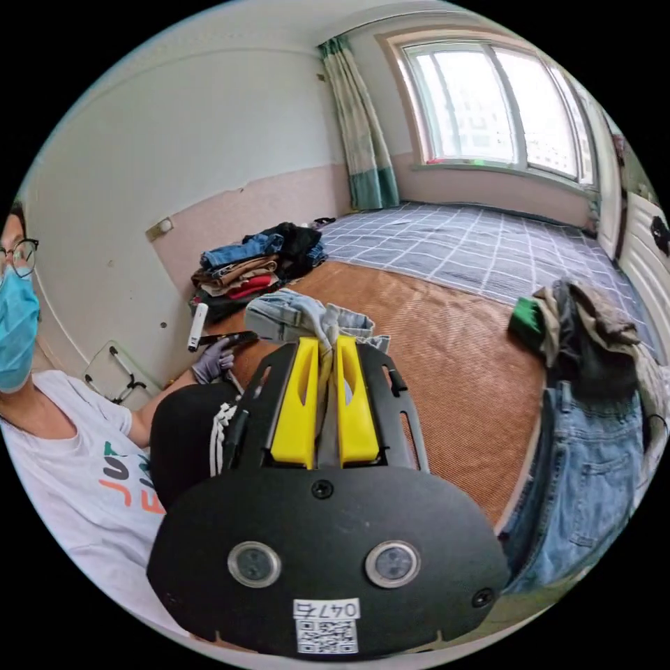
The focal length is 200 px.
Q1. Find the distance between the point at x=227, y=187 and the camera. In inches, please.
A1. It's 49.4 in away.

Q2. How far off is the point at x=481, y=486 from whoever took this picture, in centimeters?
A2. I'd say 25.8 cm.

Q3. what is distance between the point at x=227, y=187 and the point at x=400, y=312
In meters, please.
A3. Just about 1.839 m.

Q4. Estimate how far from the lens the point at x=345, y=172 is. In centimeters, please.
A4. Roughly 188.8 cm from the viewpoint.

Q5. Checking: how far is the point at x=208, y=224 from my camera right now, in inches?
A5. Estimated at 52.0 in.

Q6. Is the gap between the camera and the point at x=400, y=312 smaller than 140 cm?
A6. Yes

